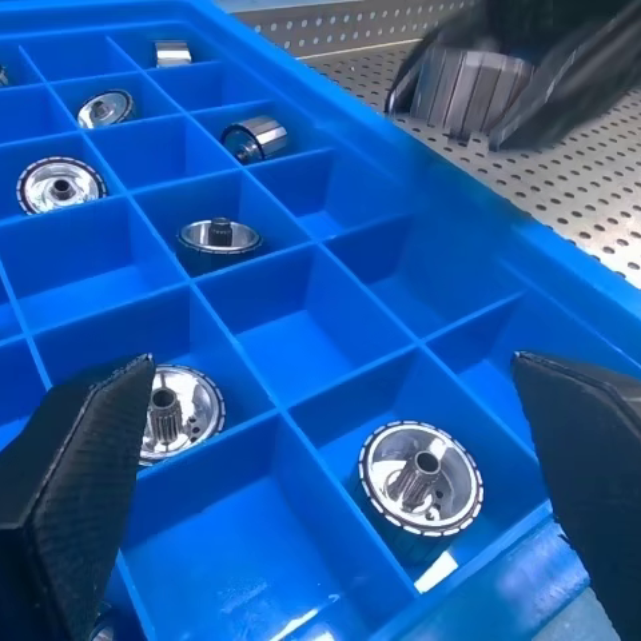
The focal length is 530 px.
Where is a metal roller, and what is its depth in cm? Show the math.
Location: (418, 480)
Endpoints: (368, 437), (459, 531)
Span in the image = sqrt((459 - 368)**2 + (531 - 437)**2) = 131 px
Physical span ~ 3.7 cm
Depth = focal length * physical span / span in the image = 530 * 3.7 / 131 = 15.0 cm
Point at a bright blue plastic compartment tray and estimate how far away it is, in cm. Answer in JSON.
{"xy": [262, 541], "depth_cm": 15.6}
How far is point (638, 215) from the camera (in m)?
0.342
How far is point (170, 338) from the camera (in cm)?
18.8
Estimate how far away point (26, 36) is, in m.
0.292
